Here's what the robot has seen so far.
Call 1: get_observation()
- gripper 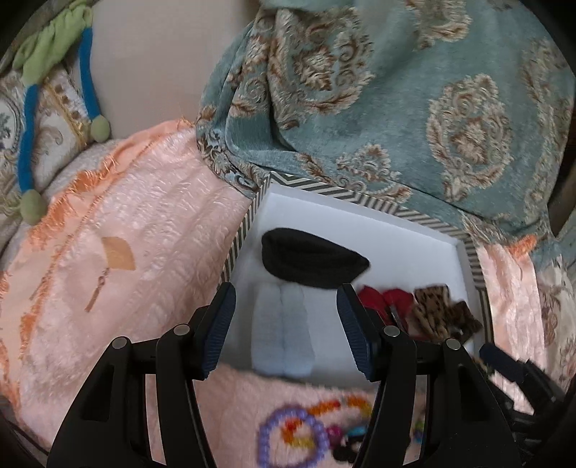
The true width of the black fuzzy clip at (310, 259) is 49 mm.
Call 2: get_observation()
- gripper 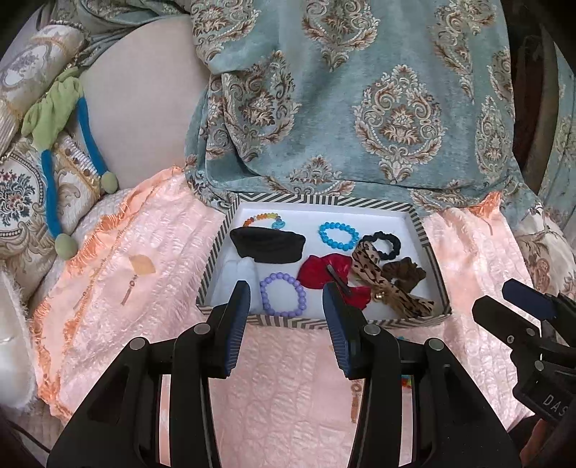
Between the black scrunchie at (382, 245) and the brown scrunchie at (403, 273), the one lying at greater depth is the black scrunchie.
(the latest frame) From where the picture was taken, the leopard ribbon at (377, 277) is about 278 mm away.
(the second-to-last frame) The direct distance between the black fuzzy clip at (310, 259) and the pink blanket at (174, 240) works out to 158 mm.
